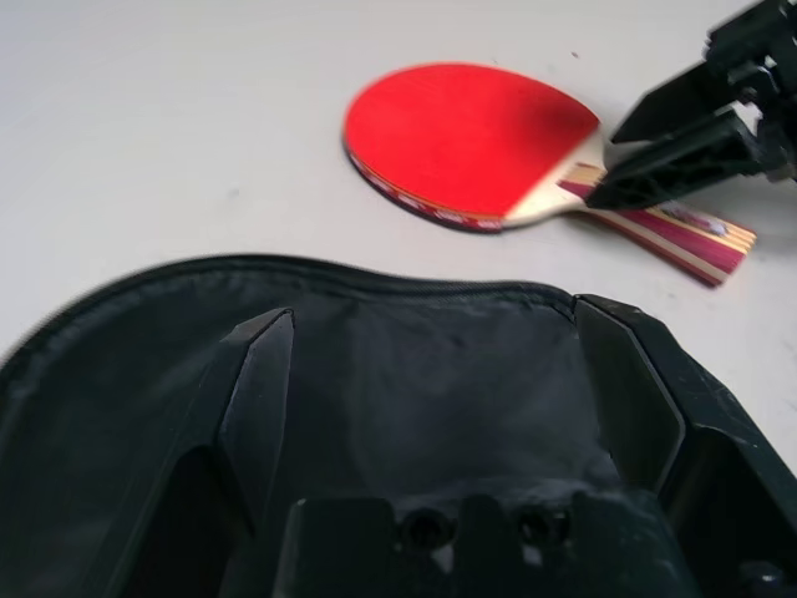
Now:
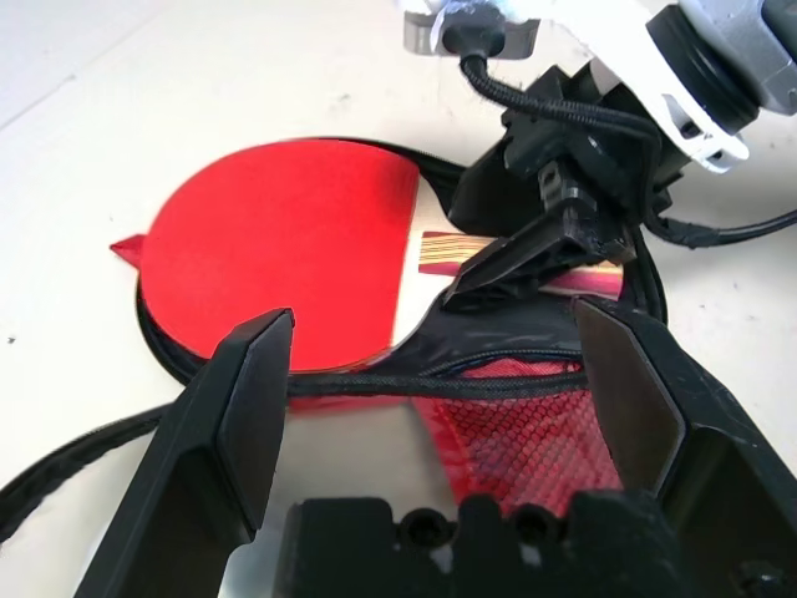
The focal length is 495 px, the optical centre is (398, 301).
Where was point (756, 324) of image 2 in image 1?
hidden
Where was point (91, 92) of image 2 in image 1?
out of view
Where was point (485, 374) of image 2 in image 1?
hidden
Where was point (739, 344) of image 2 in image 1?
hidden
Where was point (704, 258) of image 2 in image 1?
hidden
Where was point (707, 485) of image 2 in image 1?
on the gripper
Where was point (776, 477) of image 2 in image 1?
on the gripper
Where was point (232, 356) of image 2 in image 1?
on the gripper
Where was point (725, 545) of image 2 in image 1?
on the gripper
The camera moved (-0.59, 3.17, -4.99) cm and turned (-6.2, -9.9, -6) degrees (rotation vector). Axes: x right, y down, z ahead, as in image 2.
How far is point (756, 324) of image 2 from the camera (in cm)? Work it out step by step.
Match in image 1: hidden, so can't triangulate
Depth ≈ 24.2 cm
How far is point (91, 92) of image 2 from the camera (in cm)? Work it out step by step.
Match in image 1: out of view, so can't triangulate
Depth ≈ 36.2 cm
